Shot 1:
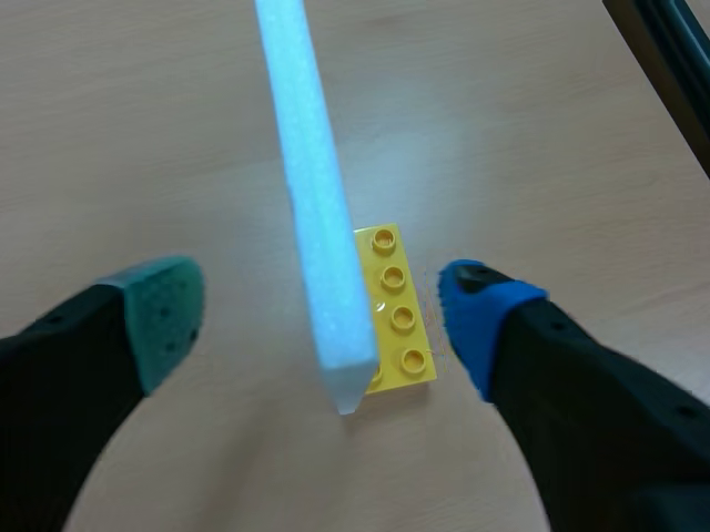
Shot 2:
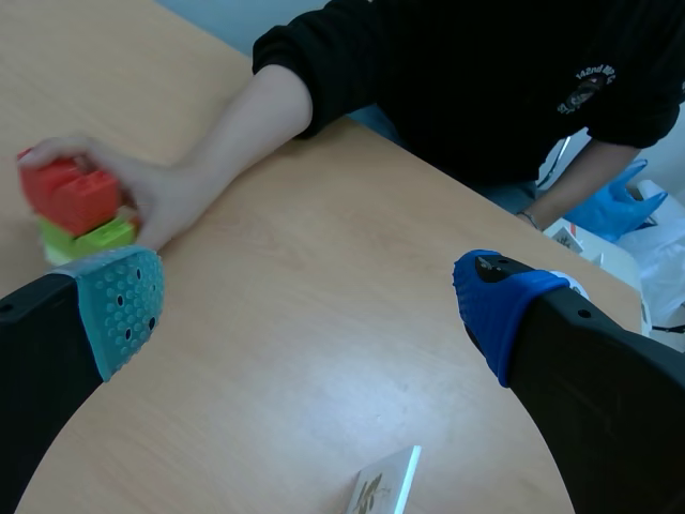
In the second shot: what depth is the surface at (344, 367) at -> Its depth is about 40.9 centimetres.
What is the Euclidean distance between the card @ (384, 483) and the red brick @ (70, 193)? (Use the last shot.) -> Just about 30.1 centimetres.
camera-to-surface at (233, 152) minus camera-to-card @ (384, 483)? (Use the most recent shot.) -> I'd say 16.6 centimetres.
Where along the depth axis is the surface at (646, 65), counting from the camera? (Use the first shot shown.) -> The camera is 22.0 centimetres from the surface at (646, 65).
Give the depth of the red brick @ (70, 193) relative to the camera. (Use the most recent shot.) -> Maybe 29.6 centimetres.
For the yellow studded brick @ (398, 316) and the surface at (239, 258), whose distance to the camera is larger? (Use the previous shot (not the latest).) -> the surface at (239, 258)
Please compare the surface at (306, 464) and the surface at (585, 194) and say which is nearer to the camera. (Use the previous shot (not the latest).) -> Should be the surface at (306, 464).
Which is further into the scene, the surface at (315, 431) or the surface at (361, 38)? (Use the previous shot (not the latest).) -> The surface at (361, 38) is further.
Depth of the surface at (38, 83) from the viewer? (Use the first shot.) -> Its depth is about 22.7 centimetres.
